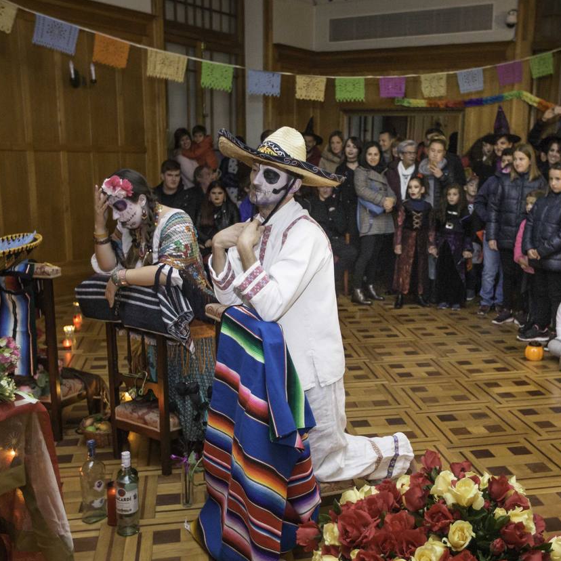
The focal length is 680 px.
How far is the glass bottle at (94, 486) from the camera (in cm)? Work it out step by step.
Edge pixels: (93, 439), (92, 524)
Physical size ~ 34.9 cm
Apparent size = sqrt((93 - 92)**2 + (524 - 439)**2) = 85 px
Depth = focal length * physical size / apparent size = 680 * 34.9 / 85 = 279.2 cm
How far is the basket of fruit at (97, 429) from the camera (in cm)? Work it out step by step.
Edge pixels: (78, 430), (111, 430)
Physical size ~ 17.2 cm
Apparent size = 111 - 78 = 33 px
Depth = focal length * physical size / apparent size = 680 * 17.2 / 33 = 354.4 cm
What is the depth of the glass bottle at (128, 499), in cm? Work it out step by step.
Edge pixels: (126, 451), (128, 536)
Physical size ~ 32.9 cm
Apparent size = sqrt((128 - 126)**2 + (536 - 451)**2) = 85 px
Depth = focal length * physical size / apparent size = 680 * 32.9 / 85 = 263.2 cm
